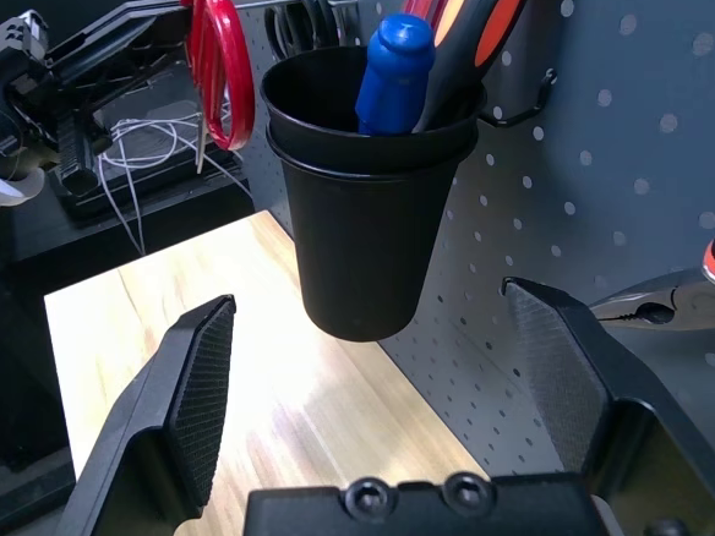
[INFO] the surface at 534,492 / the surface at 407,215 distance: 0.142m.
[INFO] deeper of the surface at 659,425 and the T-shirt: Not in view.
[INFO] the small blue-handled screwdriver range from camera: 0.166m.
